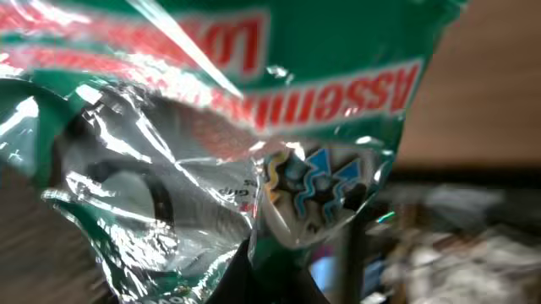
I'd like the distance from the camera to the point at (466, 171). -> 20.5 cm or so.
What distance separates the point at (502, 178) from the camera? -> It's about 19.9 cm away.
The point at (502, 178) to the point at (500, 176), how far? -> My estimate is 0.4 cm.
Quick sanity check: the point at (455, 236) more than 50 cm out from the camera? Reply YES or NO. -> NO
